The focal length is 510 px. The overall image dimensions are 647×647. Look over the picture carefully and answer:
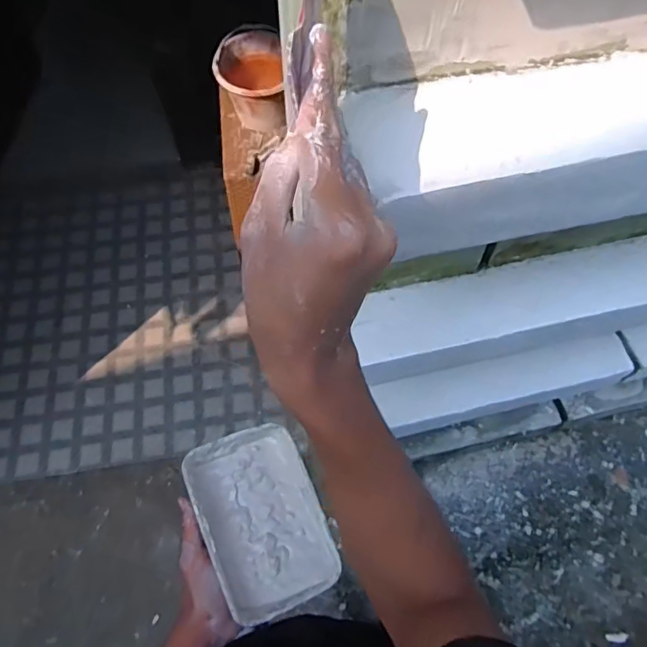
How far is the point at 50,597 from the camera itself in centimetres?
140.7

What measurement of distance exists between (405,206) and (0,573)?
1660 millimetres

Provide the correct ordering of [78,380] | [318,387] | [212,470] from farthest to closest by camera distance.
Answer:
[78,380], [212,470], [318,387]

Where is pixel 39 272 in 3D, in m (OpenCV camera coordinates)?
(-1.112, -0.200, 1.984)

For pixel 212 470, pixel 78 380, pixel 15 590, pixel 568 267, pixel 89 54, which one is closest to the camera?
pixel 212 470

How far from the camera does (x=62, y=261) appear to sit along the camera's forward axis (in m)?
2.023

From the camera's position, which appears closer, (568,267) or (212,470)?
(212,470)

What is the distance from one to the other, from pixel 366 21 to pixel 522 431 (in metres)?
0.992

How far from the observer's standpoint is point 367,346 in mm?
573

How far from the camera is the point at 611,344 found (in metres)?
0.877

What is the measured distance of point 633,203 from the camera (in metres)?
0.391

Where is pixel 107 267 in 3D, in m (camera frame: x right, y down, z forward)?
(-0.853, -0.219, 2.002)

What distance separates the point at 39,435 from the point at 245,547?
1413 millimetres

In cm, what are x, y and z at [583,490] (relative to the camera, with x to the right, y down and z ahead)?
(80.0, 51.4, 156.0)

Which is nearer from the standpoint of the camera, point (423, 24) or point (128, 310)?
point (423, 24)

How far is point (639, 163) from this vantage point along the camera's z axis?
35.0 centimetres

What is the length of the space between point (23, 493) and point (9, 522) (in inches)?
3.35

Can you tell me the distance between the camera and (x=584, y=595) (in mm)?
1434

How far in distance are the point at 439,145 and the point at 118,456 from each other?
61.76 inches

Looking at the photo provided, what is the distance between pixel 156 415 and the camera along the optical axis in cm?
170.3

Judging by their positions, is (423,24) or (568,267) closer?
(423,24)

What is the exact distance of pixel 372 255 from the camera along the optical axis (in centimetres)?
22.6

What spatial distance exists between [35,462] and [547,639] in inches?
62.43
